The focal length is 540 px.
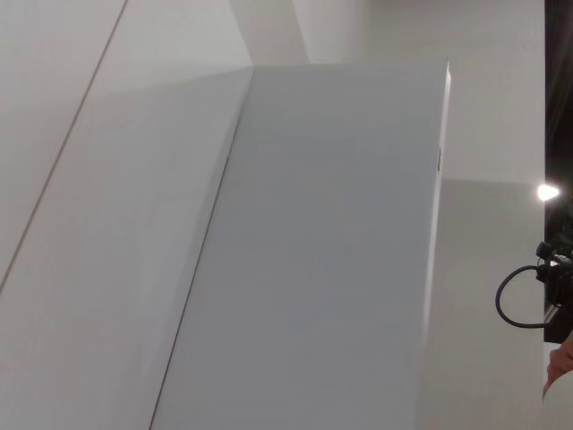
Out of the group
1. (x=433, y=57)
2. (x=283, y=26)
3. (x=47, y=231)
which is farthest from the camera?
(x=433, y=57)

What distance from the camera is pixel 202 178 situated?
36.08 inches

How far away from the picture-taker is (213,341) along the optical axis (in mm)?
842

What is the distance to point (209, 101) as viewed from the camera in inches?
36.62

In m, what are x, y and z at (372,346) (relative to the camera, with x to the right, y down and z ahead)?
(0.131, 0.185, 0.786)

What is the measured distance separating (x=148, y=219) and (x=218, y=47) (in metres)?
0.36

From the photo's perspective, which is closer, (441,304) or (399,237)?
(399,237)

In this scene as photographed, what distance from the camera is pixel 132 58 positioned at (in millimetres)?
724

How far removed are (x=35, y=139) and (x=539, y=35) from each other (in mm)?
2091

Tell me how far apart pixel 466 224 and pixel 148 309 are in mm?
1333

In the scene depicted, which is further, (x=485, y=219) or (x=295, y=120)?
(x=485, y=219)

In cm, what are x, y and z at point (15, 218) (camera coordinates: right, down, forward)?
(-26.5, 0.1, 55.1)

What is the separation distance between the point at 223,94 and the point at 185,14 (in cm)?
16.5

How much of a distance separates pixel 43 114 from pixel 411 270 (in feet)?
1.79

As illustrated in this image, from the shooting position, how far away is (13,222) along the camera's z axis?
55.0cm

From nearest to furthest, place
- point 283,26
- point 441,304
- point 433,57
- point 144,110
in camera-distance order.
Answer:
point 144,110, point 283,26, point 441,304, point 433,57

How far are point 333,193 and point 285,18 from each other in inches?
25.73

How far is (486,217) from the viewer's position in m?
1.83

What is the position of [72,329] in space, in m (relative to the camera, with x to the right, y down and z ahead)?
(-0.242, 0.130, 0.638)

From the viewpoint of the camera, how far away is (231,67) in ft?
3.31

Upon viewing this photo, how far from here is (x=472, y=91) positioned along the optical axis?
2.06 metres

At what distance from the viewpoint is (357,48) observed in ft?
7.18

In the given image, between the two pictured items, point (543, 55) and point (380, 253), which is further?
point (543, 55)
